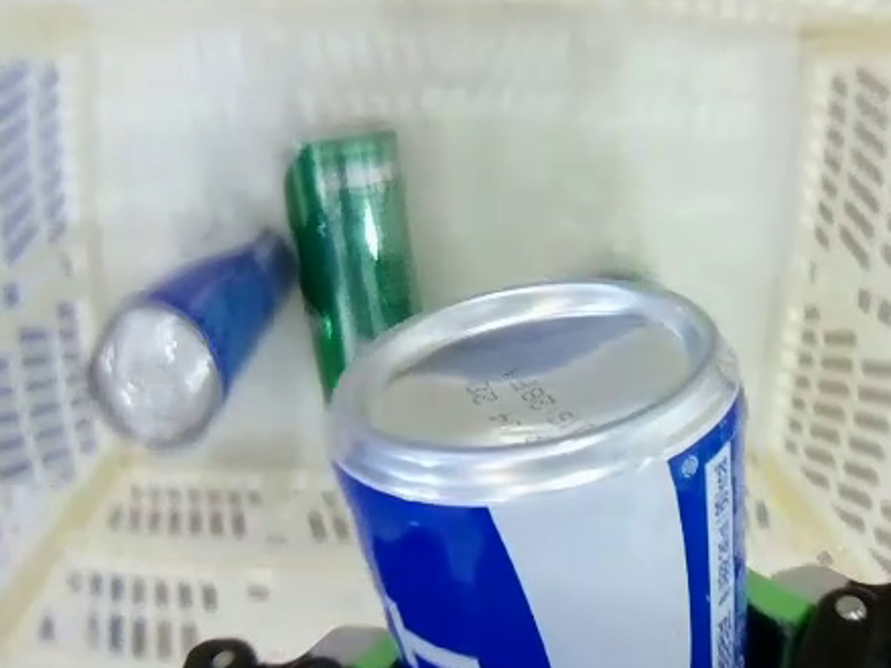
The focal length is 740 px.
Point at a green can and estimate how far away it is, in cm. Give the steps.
Pixel: (352, 250)
Opposite edges: (299, 271), (408, 256)
Span in pixels = sqrt((408 - 299)^2 + (271 - 256)^2) = 110 px
Real span ≈ 4.8 cm
Distance from the camera = focal length * real span / span in pixels = 740 * 4.8 / 110 = 32.3 cm
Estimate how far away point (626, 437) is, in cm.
8.3
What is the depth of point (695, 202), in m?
0.355
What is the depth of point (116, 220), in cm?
33.2
